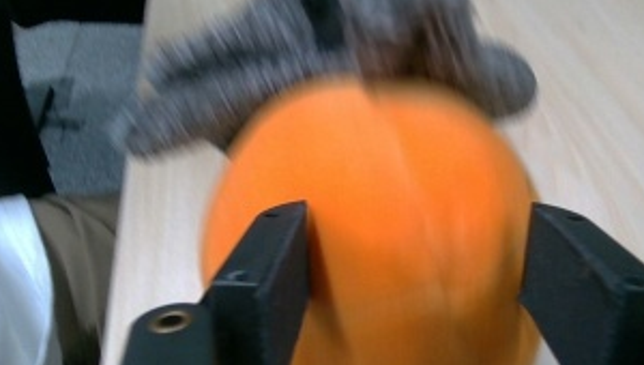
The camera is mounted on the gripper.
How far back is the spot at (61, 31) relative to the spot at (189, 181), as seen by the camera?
134.4 centimeters
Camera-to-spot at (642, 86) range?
30.9 centimeters
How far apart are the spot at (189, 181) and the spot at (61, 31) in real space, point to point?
162.0 centimeters
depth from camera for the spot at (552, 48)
34.5 centimeters
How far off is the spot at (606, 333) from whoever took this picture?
6.4 centimeters
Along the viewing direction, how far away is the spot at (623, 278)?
6.3 centimeters
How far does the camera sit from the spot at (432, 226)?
11.3 centimeters
